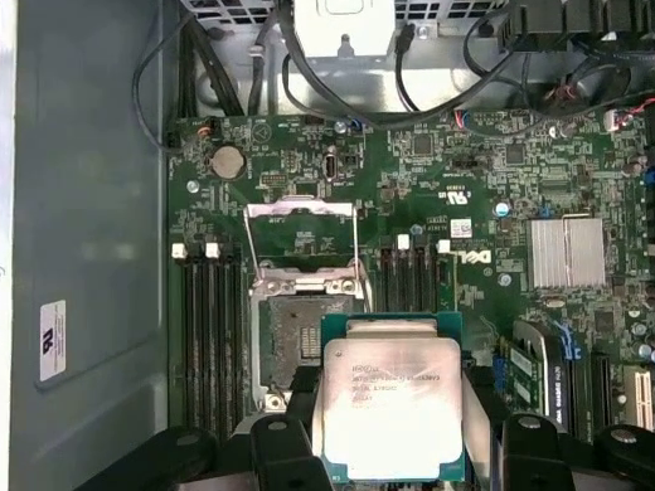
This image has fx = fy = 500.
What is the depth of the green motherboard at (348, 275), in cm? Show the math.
Actual span ≈ 30.0 cm
Opposite edges: (169, 275), (649, 275)
Apparent span = 649 − 169 = 480 px
Depth = focal length × actual span ÷ apparent span = 500 × 30.0 ÷ 480 = 31.2 cm
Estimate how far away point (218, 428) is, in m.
0.305
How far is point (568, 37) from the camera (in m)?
0.251
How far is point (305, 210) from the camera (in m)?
0.315
